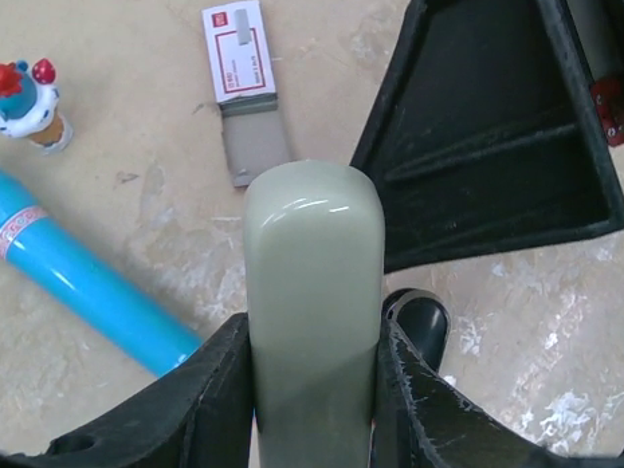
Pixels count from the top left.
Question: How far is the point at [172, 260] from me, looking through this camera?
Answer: About 0.364m from the camera.

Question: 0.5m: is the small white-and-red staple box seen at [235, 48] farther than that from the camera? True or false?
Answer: false

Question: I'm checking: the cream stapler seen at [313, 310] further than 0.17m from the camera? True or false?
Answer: false

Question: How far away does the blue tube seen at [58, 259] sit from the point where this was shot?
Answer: The blue tube seen at [58, 259] sits about 0.332m away.

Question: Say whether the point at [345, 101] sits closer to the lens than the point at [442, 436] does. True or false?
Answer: false

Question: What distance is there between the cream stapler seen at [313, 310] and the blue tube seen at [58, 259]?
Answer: Just about 0.259m.

